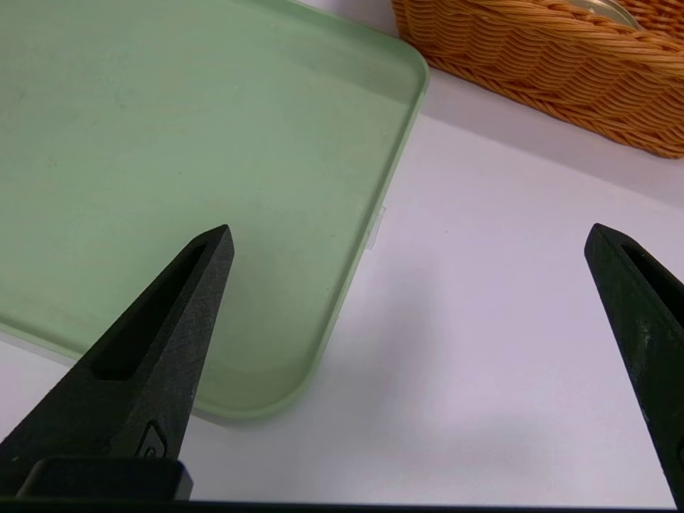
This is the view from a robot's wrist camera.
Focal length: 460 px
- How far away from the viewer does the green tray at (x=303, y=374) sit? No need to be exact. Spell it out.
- twenty-two centimetres
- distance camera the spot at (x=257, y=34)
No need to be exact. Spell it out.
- thirty-three centimetres
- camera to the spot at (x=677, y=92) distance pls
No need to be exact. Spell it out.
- twenty-five centimetres
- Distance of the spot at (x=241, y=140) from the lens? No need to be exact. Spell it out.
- twenty-eight centimetres
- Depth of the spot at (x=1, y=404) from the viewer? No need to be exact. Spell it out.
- twenty-one centimetres
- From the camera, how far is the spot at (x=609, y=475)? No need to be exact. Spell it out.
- twenty-two centimetres
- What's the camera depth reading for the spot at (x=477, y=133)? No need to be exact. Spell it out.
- thirty-one centimetres
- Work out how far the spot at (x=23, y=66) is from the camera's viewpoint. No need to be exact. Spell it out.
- twenty-nine centimetres
